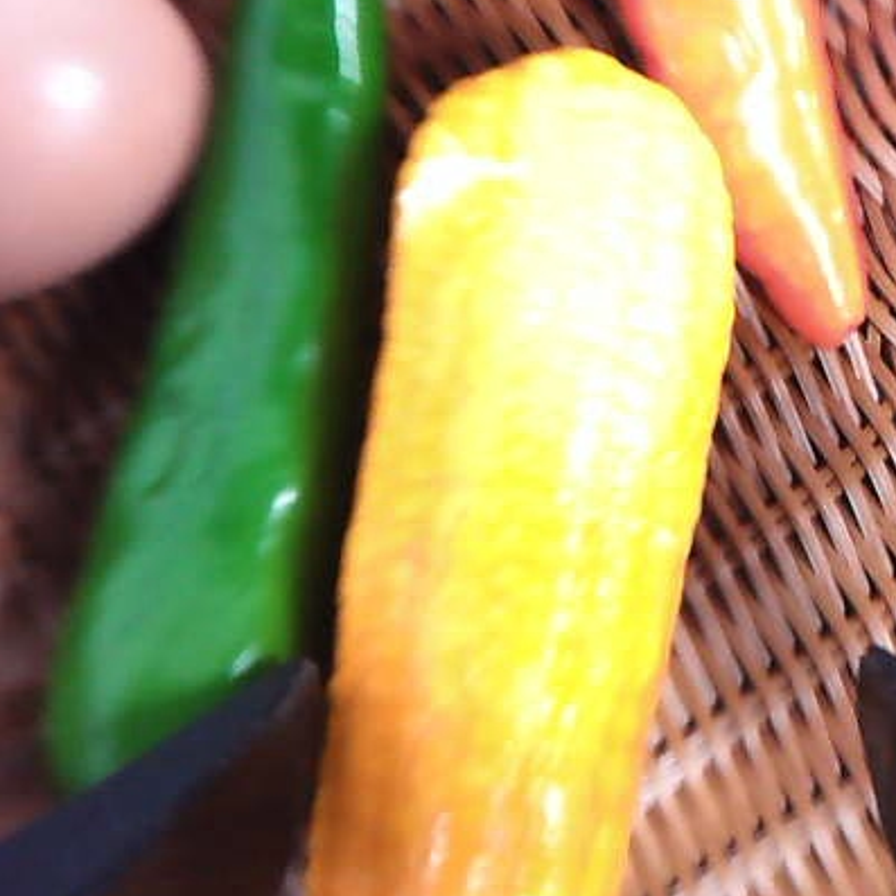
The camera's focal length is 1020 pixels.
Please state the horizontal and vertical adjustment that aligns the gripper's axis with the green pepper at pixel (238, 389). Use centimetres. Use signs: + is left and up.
[4.6, 3.0]
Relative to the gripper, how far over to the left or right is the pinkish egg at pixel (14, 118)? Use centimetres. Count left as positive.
7.7
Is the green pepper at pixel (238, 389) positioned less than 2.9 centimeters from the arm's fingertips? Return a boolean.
False
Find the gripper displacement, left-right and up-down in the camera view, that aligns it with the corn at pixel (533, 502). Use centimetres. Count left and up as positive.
[0.8, 2.2]
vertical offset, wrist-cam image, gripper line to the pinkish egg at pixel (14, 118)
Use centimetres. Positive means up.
6.2
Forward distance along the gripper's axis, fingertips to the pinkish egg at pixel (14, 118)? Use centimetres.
3.7
